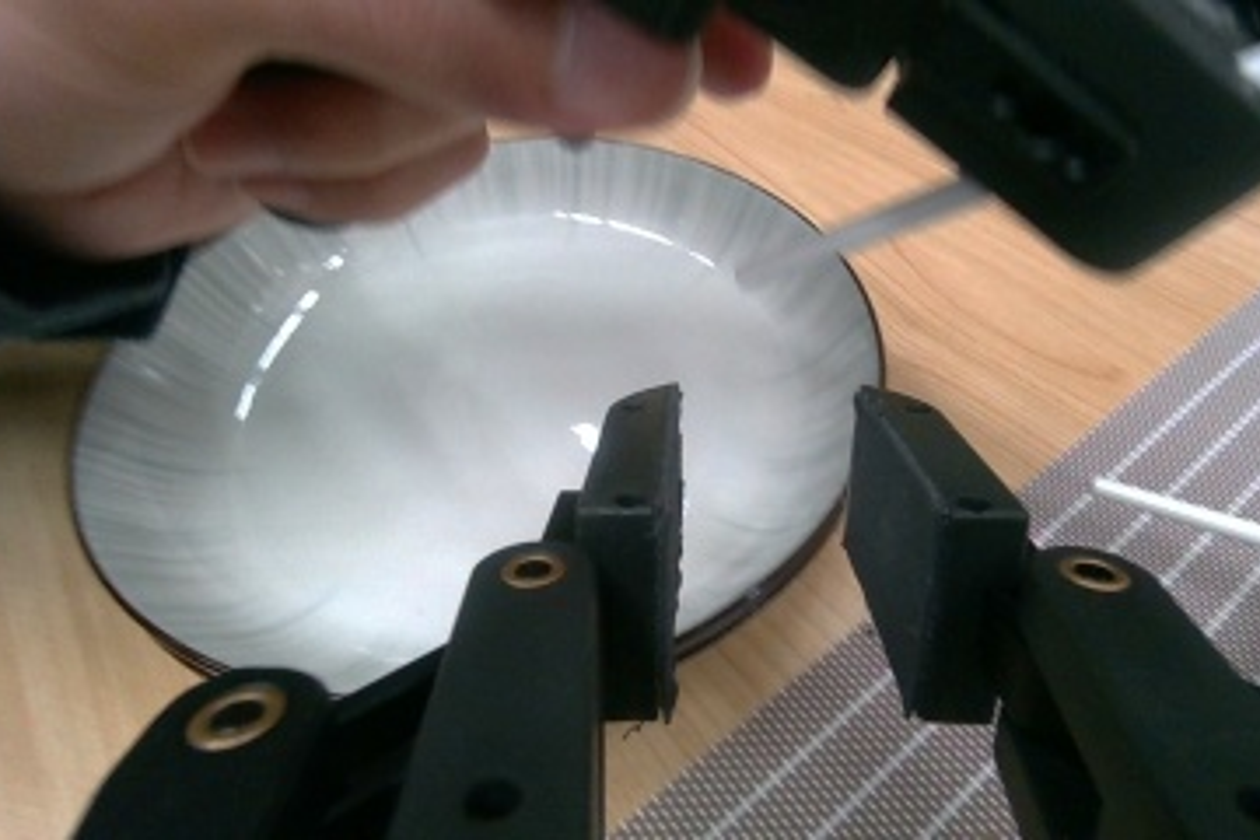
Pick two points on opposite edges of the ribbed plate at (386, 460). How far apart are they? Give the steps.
Physical size ≈ 17.2 cm
Opposite edges: (71, 462), (881, 363)
Size in the image = sqrt((881 - 71)^2 + (462 - 363)^2) = 816 px
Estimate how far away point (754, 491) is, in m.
0.174
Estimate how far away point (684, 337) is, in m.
0.215
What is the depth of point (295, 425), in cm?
19.4
